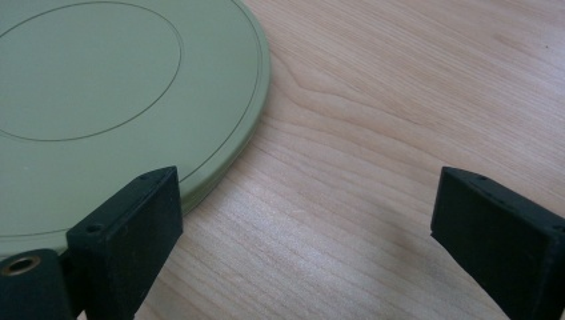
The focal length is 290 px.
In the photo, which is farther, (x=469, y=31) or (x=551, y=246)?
(x=469, y=31)

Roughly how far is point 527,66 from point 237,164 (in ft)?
0.559

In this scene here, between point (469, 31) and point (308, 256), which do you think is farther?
point (469, 31)

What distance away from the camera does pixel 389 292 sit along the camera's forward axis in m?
0.101

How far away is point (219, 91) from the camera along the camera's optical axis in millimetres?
114

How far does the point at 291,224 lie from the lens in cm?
11.1

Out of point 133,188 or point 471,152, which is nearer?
point 133,188

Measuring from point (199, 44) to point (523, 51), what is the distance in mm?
182

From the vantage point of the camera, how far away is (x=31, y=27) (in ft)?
0.403

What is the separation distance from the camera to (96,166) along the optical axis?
9.3 cm

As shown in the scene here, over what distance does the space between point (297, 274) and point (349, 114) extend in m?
0.076

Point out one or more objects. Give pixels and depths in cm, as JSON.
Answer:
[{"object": "disc", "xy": [133, 99], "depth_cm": 10.5}]

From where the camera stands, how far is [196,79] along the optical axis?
11.4cm

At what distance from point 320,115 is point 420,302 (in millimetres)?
85

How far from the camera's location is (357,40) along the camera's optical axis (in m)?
0.164

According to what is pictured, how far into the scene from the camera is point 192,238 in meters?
0.106

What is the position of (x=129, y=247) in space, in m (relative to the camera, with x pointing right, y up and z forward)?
(-0.033, -0.019, 0.063)

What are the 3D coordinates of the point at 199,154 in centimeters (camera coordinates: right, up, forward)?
(-3.0, 0.2, 10.5)
